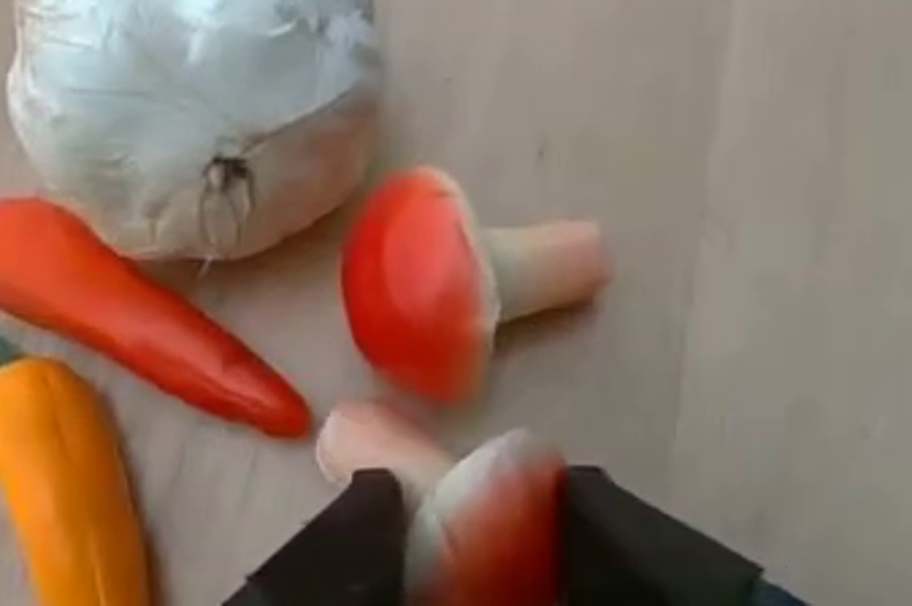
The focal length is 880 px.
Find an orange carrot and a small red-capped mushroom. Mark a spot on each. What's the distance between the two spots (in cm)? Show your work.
Orange carrot: pixel (66, 512), depth ~ 10.6 cm
Small red-capped mushroom: pixel (474, 539), depth ~ 9.4 cm
Gap across the image ~ 4.8 cm
Depth gap = 10.6 - 9.4 = 1.2 cm
Total distance = sqrt(gap across the image**2 + depth gap**2) = sqrt(4.8**2 + 1.2**2) = 4.9 cm
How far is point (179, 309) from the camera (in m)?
0.114
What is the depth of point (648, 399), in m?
0.117
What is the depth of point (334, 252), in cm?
12.4
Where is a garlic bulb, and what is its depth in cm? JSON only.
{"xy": [193, 60], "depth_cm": 9.3}
